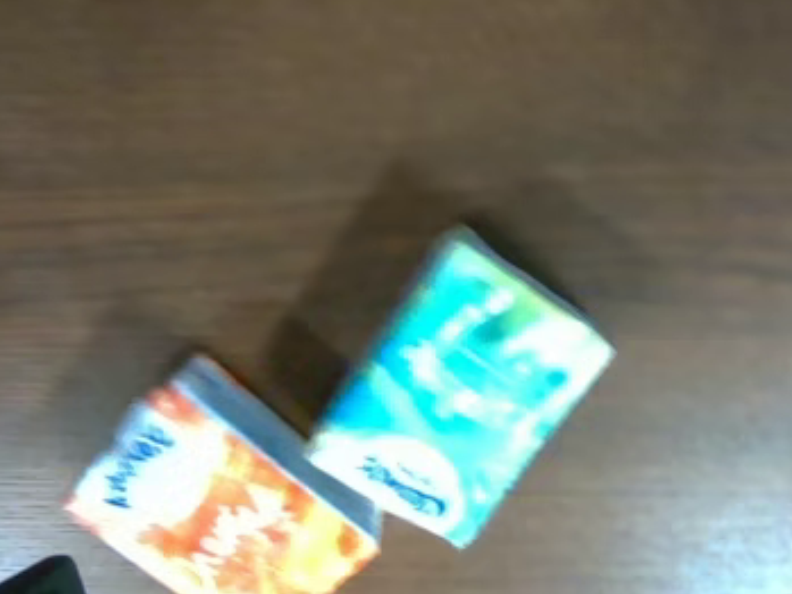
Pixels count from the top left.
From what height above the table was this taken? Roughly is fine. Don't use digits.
Twenty-one centimetres
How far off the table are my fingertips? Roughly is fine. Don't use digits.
Thirteen centimetres
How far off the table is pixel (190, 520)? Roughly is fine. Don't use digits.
Three centimetres
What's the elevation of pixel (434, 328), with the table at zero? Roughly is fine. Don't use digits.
Three centimetres
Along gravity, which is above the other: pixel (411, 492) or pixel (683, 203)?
Pixel (411, 492)
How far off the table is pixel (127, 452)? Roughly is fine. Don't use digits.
Three centimetres
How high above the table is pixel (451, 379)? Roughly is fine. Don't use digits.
Three centimetres
